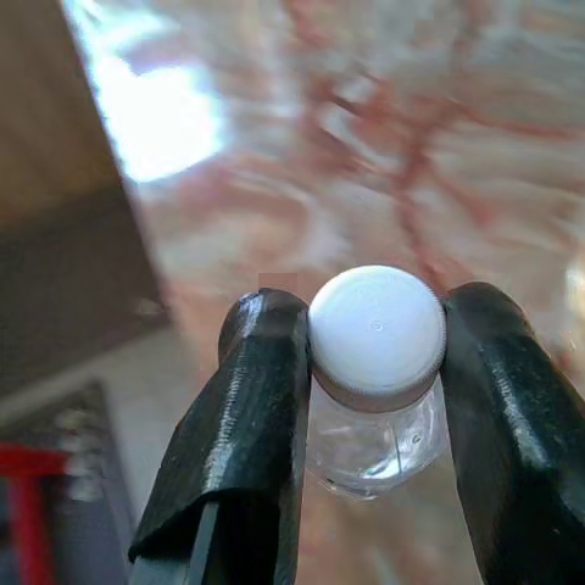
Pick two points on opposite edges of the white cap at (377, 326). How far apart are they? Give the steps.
Real span ≈ 2.8 cm
Opposite edges: (377, 266), (377, 411)
Apparent span = 411 − 266 = 145 px
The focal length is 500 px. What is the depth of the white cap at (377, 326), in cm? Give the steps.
Depth = focal length × real span / apparent span = 500 × 2.8 / 145 = 9.7 cm
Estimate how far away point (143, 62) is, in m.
0.38
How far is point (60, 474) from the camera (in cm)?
93.4
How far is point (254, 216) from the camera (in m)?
0.29
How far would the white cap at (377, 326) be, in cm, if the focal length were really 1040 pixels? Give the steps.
Depth = focal length × real span / apparent span = 1040 × 2.8 / 145 = 20.1 cm
